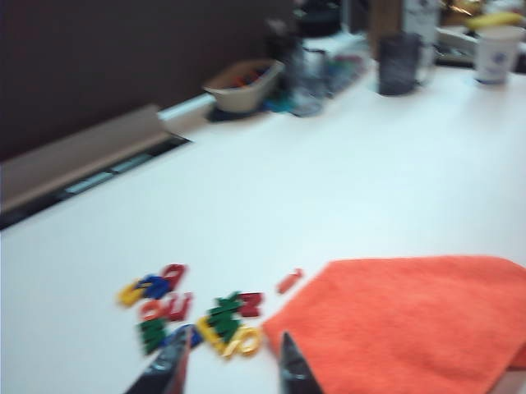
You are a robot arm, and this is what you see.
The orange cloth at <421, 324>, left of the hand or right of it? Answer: right
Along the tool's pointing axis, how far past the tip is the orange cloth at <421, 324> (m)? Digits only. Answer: 0.141
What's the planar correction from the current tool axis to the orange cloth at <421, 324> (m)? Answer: 0.124 to the right and 0.145 down
